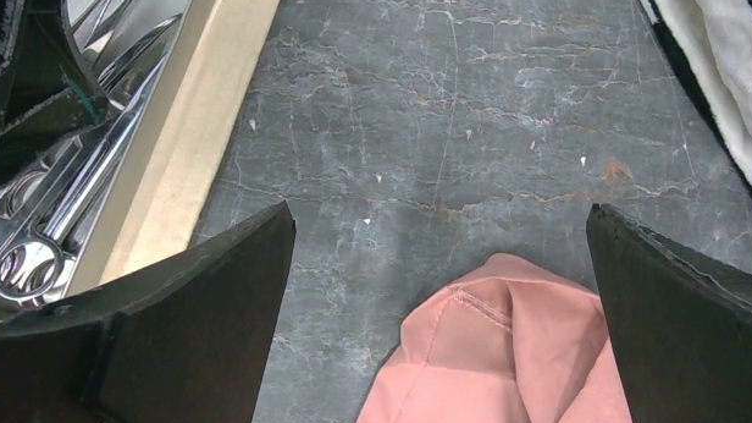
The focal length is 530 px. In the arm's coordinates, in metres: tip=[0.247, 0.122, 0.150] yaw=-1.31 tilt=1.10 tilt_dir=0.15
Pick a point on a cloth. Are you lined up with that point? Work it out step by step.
Cloth: at (498, 375)
Spot straight below the gripper: (385, 236)
Error right in the image ≈ 0.060 m
Error up in the image ≈ -0.072 m
Image right, in the arm's axes = (cos(yaw), sin(yaw)) = (cos(-1.31), sin(-1.31)) = (0.258, -0.966)
Image up, in the arm's axes = (-sin(yaw), cos(yaw)) = (0.966, 0.258)
Move = error right · image right + error up · image up = 0.060 · (0.258, -0.966) + (-0.072) · (0.966, 0.258) = (-0.054, -0.077) m
New position = tip + move = (0.247, 0.122) + (-0.054, -0.077) = (0.193, 0.045) m
Distance to move = √((-0.054)² + (-0.077)²) = 0.094 m
Lined up (within 0.02 m)? 0.094 ≥ 0.02, so no
